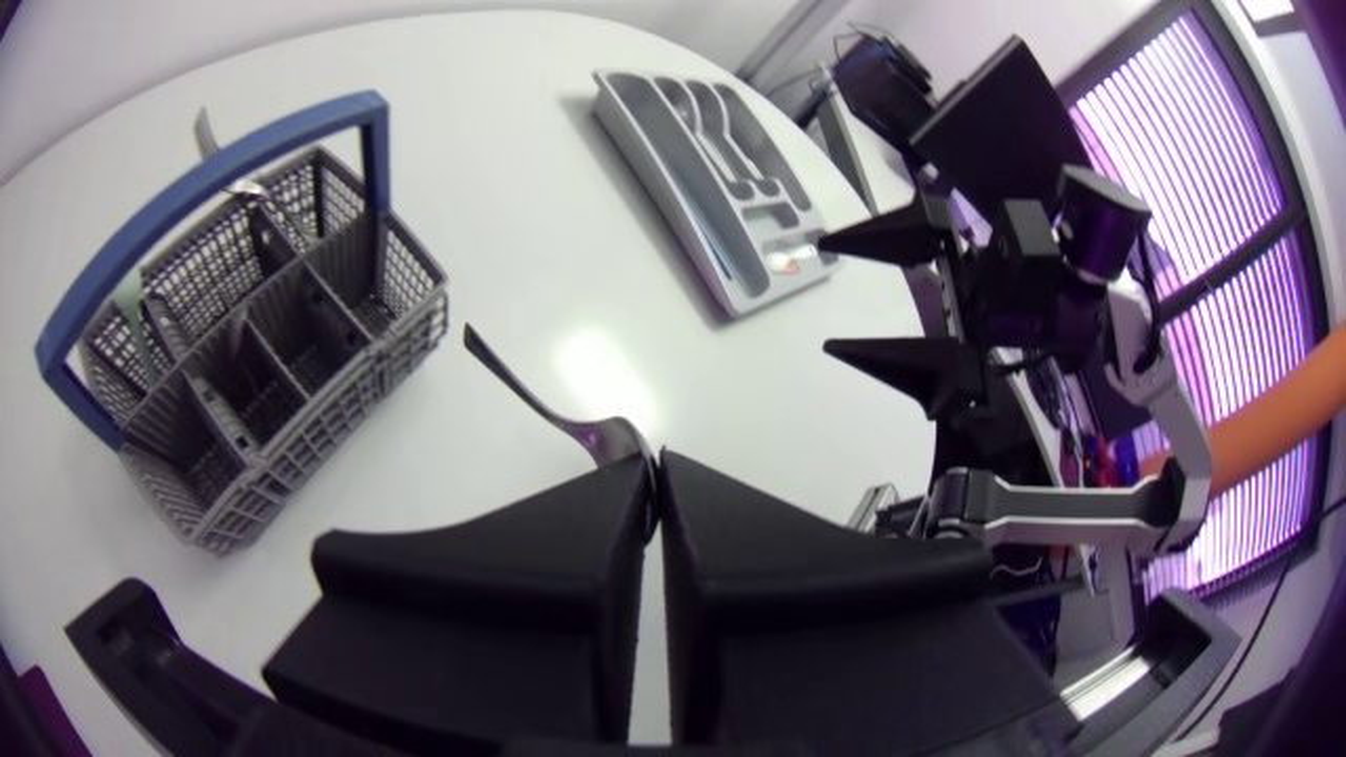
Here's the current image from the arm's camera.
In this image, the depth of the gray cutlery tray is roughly 604 mm.
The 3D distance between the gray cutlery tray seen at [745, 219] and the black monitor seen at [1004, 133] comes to 952 mm.
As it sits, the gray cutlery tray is 57 mm tall.
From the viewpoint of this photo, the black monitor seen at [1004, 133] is 919 mm away.
